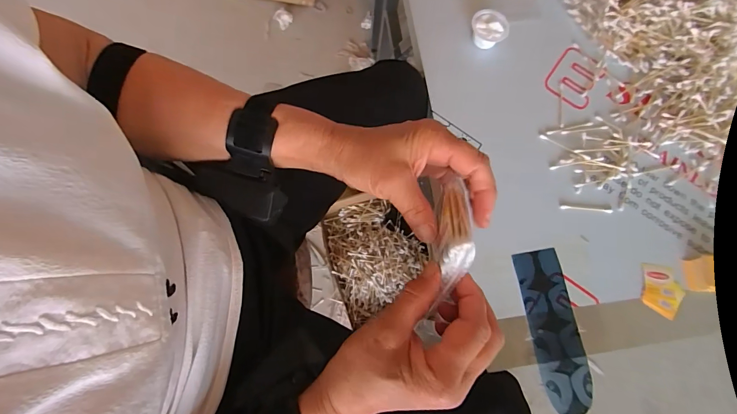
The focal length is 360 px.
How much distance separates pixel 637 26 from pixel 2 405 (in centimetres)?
73.5

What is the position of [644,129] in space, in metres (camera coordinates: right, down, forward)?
(0.394, -0.111, 0.515)

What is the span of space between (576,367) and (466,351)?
0.305 metres

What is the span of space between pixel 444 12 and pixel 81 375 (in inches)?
23.67

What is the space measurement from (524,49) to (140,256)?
0.562 meters

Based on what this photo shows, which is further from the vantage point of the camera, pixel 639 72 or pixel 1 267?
pixel 639 72

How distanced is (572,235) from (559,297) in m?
0.084

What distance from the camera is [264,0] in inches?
41.96

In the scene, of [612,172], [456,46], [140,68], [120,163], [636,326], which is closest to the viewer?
[120,163]

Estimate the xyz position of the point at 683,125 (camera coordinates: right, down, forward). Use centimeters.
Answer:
(43.8, -11.3, 50.1)

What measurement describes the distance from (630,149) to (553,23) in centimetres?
22.5

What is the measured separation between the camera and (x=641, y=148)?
502 mm

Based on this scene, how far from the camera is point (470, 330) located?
0.722ft

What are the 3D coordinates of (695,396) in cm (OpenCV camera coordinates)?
(80.2, 46.6, 88.3)

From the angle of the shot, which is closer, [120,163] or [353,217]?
[120,163]

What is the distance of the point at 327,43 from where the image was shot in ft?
3.453

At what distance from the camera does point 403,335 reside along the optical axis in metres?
0.228

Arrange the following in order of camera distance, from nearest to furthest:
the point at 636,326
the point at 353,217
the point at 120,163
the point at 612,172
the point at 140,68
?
1. the point at 120,163
2. the point at 140,68
3. the point at 636,326
4. the point at 612,172
5. the point at 353,217

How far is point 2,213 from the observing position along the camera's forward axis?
0.142 meters

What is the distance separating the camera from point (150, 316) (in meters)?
0.182

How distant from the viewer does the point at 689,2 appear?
491mm

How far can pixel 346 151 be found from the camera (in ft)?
0.880
